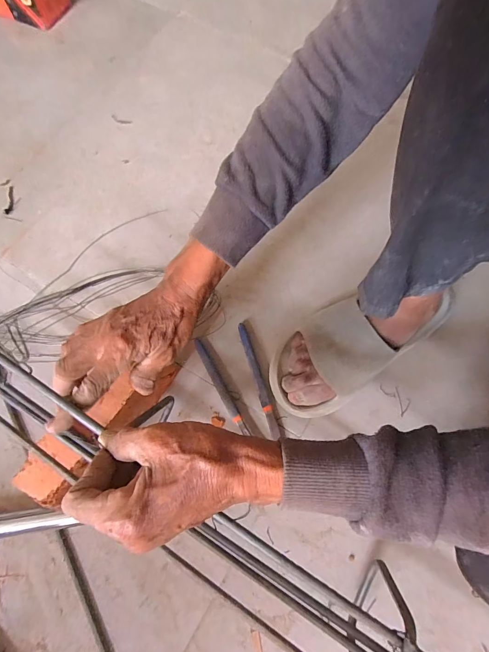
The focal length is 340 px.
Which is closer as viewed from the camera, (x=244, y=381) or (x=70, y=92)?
(x=244, y=381)

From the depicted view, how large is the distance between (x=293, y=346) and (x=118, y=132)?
1.593ft

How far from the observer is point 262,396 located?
43.8 cm

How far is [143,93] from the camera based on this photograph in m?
0.654

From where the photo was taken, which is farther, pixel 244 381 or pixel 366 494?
pixel 244 381

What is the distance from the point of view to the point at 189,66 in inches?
27.62

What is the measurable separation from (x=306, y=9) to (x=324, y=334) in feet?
2.566

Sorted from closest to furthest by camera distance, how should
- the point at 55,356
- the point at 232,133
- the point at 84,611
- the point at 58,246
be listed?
the point at 84,611 → the point at 55,356 → the point at 58,246 → the point at 232,133

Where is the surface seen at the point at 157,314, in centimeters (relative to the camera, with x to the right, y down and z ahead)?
(-8.0, -0.8, 31.2)

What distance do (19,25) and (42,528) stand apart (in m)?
0.909

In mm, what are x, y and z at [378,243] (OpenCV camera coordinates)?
(207, -123, 559)

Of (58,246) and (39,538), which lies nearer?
(39,538)

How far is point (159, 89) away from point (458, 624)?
2.963 feet

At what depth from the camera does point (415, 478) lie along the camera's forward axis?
20.4cm

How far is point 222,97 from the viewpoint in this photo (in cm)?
68.8

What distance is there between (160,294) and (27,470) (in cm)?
21.4

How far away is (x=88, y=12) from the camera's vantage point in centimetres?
74.5

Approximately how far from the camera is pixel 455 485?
0.662 feet

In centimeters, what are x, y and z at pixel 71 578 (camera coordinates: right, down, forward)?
(-19.8, 29.0, 36.1)

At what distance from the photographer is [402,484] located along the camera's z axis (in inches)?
8.03

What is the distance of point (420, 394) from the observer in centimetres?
46.0

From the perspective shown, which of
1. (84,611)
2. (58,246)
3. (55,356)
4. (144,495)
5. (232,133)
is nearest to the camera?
(144,495)

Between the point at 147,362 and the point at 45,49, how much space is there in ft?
2.466
